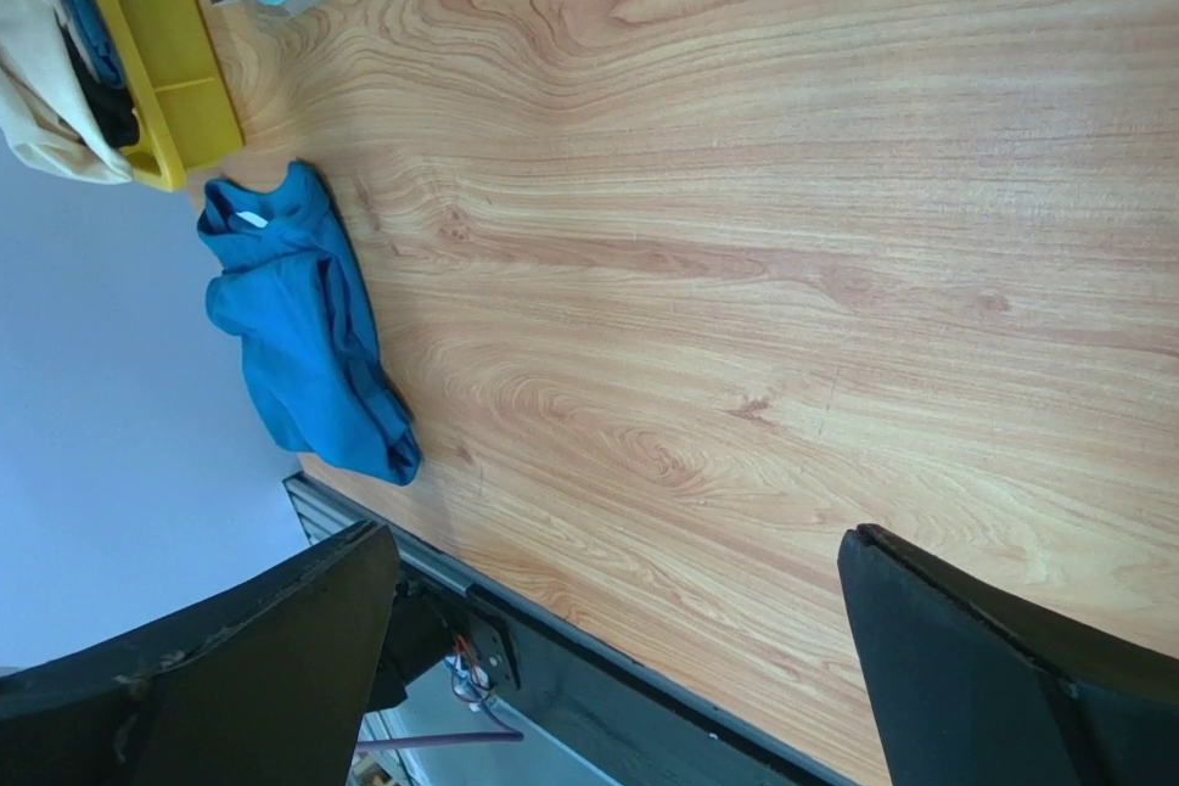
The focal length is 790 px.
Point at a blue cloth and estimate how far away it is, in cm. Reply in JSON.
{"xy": [288, 290], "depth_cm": 54.7}
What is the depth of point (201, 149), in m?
0.527
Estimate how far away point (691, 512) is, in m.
0.387
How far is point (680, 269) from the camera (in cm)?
31.8
